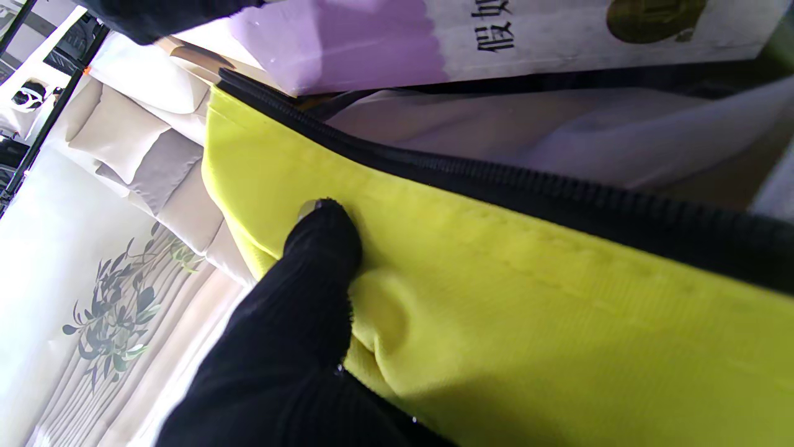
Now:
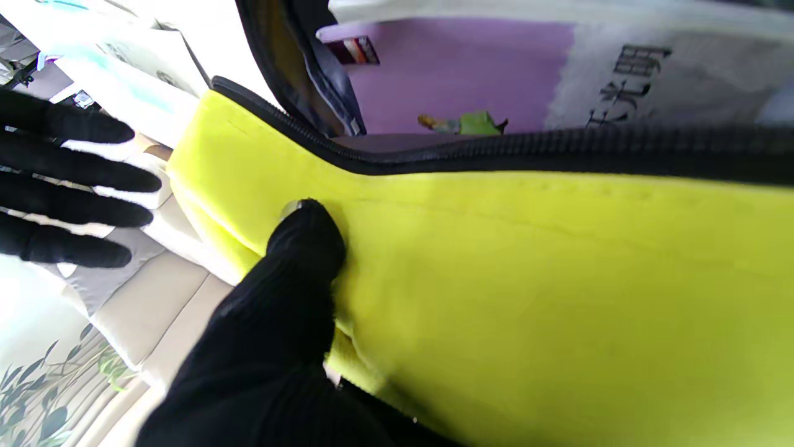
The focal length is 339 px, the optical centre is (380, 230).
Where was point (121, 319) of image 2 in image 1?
[182, 215]
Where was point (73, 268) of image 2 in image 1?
[132, 176]
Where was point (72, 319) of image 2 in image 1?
[141, 219]
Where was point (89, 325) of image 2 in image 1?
[157, 223]
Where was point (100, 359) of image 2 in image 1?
[171, 249]
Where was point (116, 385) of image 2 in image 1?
[188, 268]
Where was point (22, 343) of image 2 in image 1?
[106, 241]
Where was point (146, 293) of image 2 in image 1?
[198, 191]
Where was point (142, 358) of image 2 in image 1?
[205, 246]
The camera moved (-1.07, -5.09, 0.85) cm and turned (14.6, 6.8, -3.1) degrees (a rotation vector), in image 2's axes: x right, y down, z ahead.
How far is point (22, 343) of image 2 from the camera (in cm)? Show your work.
Same point in image 1: (106, 241)
Lens distortion: too large to triangulate
Depth ≈ 64.3 cm
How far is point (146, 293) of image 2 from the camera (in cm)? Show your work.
Same point in image 1: (198, 191)
Lens distortion: small
Corrected for the turn = (198, 191) rotated by (-14.6, -6.8, 3.1) degrees = (143, 267)
Shift in y = 267 − 293 = -26 px
Pixels from centre = 267 − 230 = 37 px
Depth = (focal length × move down − pixels from centre × move ahead) / shift = (339 × (-5.09) − 37 × 0.85) / (-26) = (-1725.51 − 31.45) / (-26) = -1756.96 / (-26) = 67.6 cm
